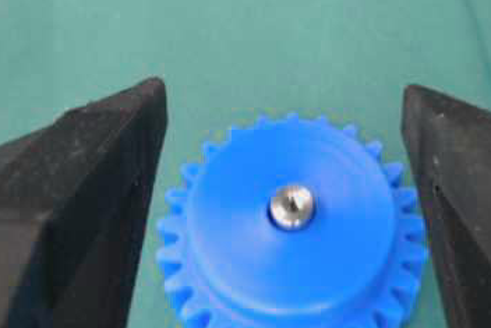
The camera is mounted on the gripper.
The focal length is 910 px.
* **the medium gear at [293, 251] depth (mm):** 246
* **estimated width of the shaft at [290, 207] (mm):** 13
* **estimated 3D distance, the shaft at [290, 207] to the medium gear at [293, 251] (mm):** 12
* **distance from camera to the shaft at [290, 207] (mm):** 251
